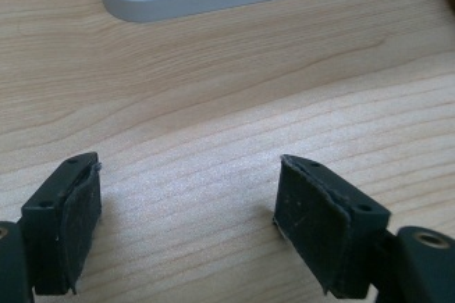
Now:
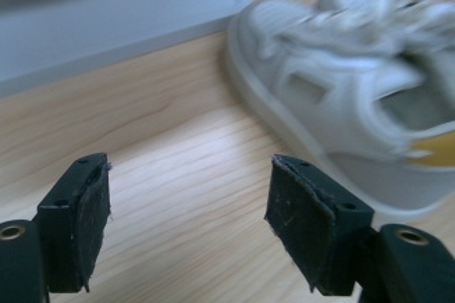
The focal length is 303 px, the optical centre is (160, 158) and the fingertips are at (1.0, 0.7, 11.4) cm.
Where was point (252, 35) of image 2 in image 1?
out of view
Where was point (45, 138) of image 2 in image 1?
[237, 60]
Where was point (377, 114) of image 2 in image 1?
out of view
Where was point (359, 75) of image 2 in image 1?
out of view
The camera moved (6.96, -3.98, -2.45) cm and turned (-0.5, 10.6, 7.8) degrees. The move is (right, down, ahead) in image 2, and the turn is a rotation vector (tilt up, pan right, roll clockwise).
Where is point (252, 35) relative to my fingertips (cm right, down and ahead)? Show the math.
In image 1: out of view, so can't triangulate
Depth ≈ 18.5 cm
Right of the camera = (x - centre x) · depth / focal length = (252 - 160) · 18.5 / 303 = 5.6 cm
Down from the camera = (y - centre y) · depth / focal length = (35 - 158) · 18.5 / 303 = -7.5 cm
Offset = (right, down, depth) - fingertips = (5.6, -7.5, 18.5) - (1.0, 0.7, 11.4) = (4.6, -8.2, 7.1) cm
Between the fingers? no
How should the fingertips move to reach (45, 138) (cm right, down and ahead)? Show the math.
In image 1: (237, 60)
Lens distortion: small
Without the rotation = (237, 60) rotated by (0.5, -10.6, -7.8) degrees = (166, 54)
Shift in x = 166 - 45 = 121 px
Pixels from centre = 166 - 160 = 6 px
Depth = (focal length · move right - pixels from centre · move ahead) / shift = (303 · 6.96 - 6 · (-2.45)) / 121 = (2108.88 - (-14.7)) / 121 = 2123.58 / 121 = 17.6 cm
Right of the camera = (x - centre x) · depth / focal length = (45 - 160) · 17.6 / 303 = -6.7 cm
Down from the camera = (y - centre y) · depth / focal length = (138 - 158) · 17.6 / 303 = -1.2 cm
Offset = (right, down, depth) - fingertips = (-6.7, -1.2, 17.6) - (1.0, 0.7, 11.4) = (-7.7, -1.9, 6.2) cm
Between the fingers? no
